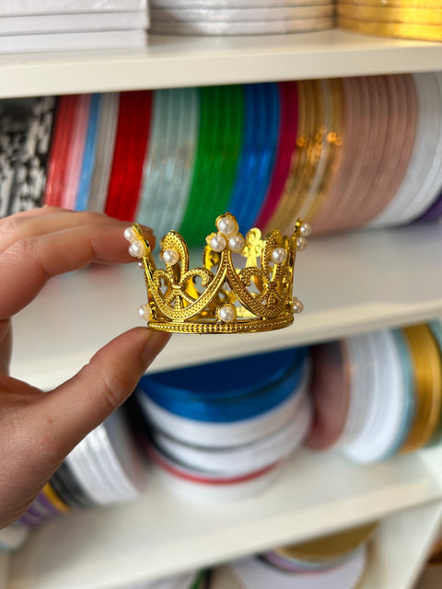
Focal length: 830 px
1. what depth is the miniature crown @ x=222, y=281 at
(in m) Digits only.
0.282
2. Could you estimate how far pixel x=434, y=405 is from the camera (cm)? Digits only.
40.1
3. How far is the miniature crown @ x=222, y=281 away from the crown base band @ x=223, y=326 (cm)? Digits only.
1.5
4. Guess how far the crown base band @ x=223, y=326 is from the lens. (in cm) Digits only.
28.0
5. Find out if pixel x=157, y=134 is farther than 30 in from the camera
nope
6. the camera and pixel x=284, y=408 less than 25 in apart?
yep
